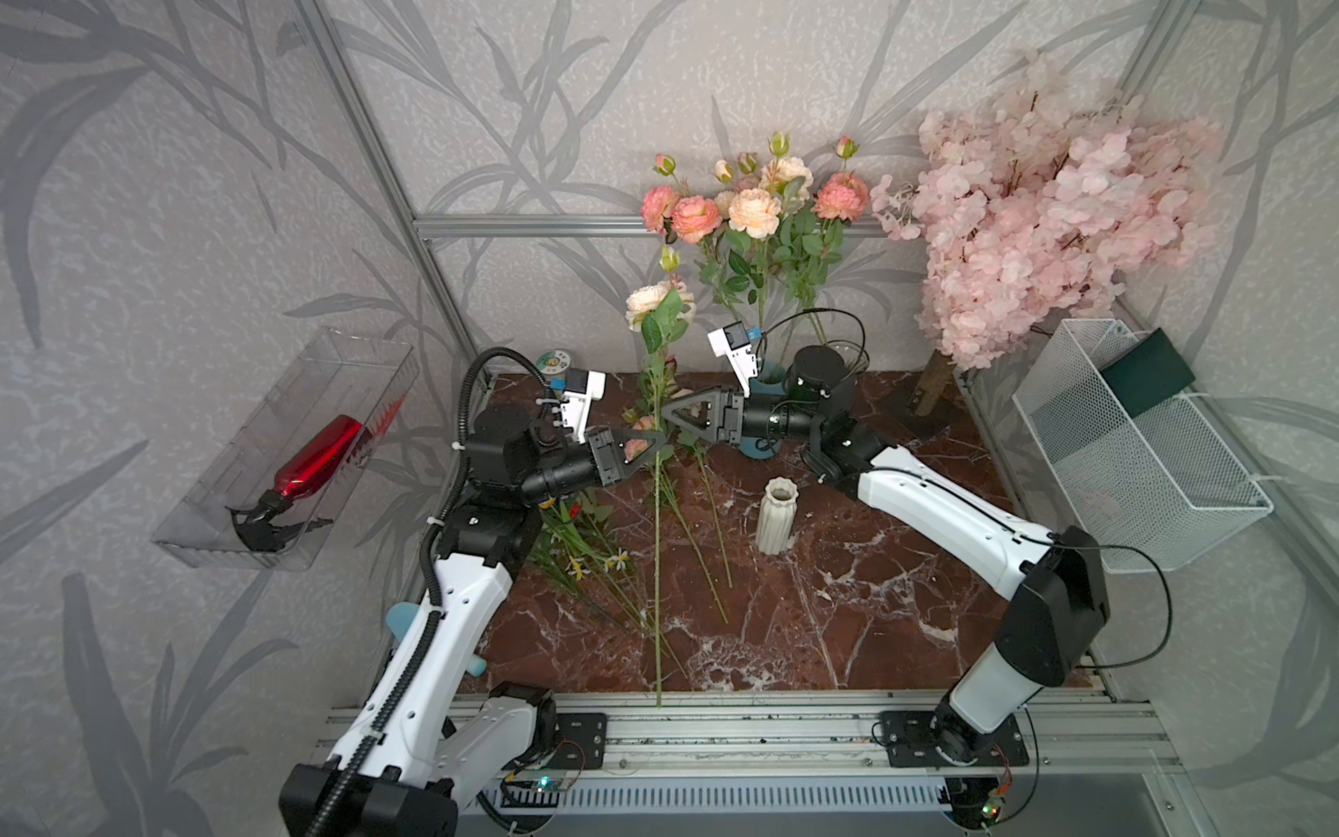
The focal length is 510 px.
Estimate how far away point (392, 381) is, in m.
0.729
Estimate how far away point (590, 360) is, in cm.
125.0
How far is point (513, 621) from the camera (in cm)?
87.2
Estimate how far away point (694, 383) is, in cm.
121.6
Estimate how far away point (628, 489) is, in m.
1.034
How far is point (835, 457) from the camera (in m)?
0.576
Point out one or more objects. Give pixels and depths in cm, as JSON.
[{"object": "aluminium front rail", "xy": [742, 741], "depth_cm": 76.5}, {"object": "small white yellow flowers", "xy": [573, 569], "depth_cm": 85.3}]
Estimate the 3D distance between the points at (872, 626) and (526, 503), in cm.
62.2
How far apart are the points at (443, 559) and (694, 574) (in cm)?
50.5
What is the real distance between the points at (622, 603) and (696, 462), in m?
0.319
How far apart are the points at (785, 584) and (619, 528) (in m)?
0.324
